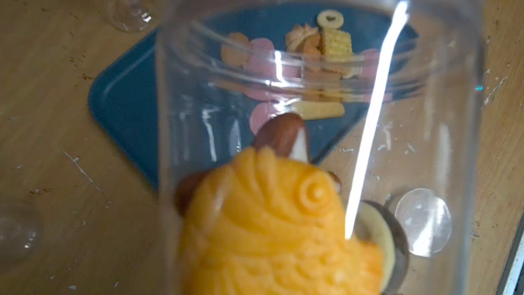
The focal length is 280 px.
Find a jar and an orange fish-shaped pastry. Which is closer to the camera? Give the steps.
Jar: pixel (327, 26), depth ≈ 31.0 cm
Orange fish-shaped pastry: pixel (283, 285), depth ≈ 5.8 cm
Comparison: 5.8 < 31.0
Closer to the camera: orange fish-shaped pastry
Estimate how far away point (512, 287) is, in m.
0.268
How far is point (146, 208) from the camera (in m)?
0.268
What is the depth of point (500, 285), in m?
0.271
